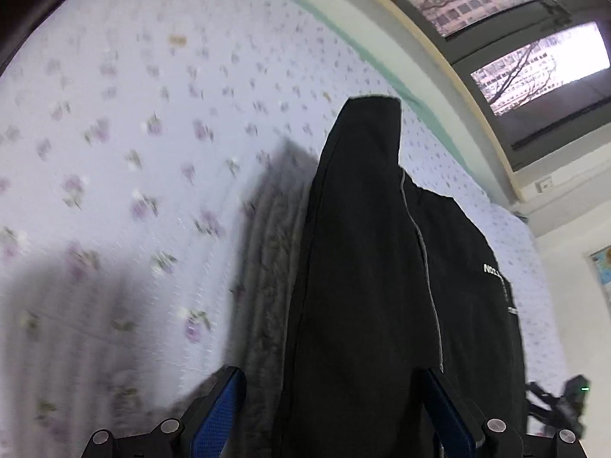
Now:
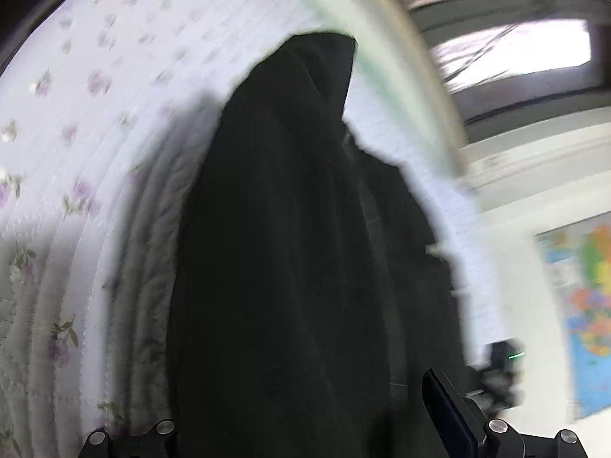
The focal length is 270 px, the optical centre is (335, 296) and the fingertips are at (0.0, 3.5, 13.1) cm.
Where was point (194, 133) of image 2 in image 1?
[284, 176]
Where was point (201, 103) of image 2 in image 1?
[286, 151]
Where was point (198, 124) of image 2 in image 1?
[286, 169]
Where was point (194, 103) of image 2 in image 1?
[280, 152]
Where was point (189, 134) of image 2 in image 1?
[281, 177]
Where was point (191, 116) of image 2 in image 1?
[280, 162]
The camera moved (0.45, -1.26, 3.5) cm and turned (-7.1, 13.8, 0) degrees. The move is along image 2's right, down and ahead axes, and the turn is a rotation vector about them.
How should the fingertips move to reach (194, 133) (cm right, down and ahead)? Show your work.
In image 1: (284, 176)
Lens distortion: too large to triangulate
Depth by eye ≈ 11.6 cm
Right of the camera ≈ -7.9 cm
Down from the camera ≈ -9.2 cm
Offset = (right, down, depth) − fingertips = (-7.9, -9.2, 11.6) − (0.0, 3.5, 13.1) = (-7.9, -12.7, -1.5) cm
Is that point where the fingertips would close? no
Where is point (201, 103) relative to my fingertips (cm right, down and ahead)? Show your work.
In image 1: (286, 151)
Lens distortion: too large to triangulate
Depth by eye ≈ 11.9 cm
Right of the camera ≈ -8.2 cm
Down from the camera ≈ -11.9 cm
Offset = (right, down, depth) − fingertips = (-8.2, -11.9, 11.9) − (0.0, 3.5, 13.1) = (-8.2, -15.4, -1.2) cm
Is that point where the fingertips would close? no
